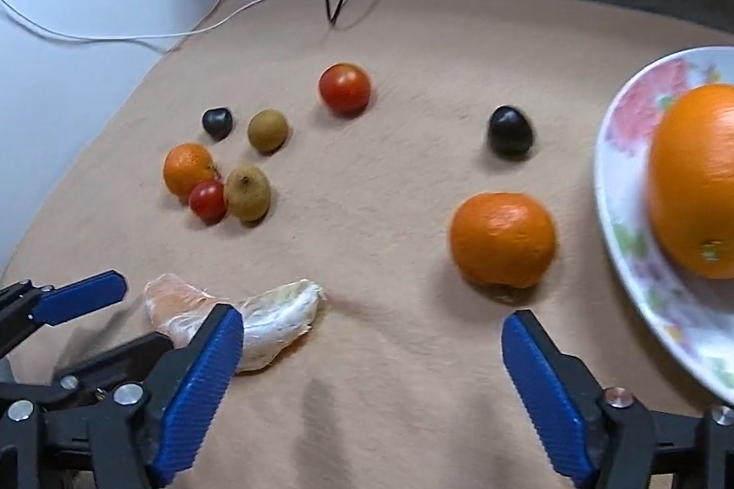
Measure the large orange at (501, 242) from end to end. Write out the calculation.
True size ≈ 3.3 cm
Edges: (497, 284), (508, 192)
Apparent size = √((508 - 497)² + (284 - 192)²) = 93 px
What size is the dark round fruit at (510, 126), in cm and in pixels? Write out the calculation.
True size ≈ 2.3 cm
Edges: (510, 106), (510, 156)
Apparent size = 156 - 106 = 50 px
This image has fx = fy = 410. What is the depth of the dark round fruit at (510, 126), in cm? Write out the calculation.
Depth = focal length · true size / apparent size = 410 · 2.3 / 50 = 18.9 cm
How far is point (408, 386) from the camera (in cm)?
14.0
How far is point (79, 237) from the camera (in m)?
0.28
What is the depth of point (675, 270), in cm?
11.3
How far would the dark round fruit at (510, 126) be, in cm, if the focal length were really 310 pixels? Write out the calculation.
Depth = focal length · true size / apparent size = 310 · 2.3 / 50 = 14.3 cm
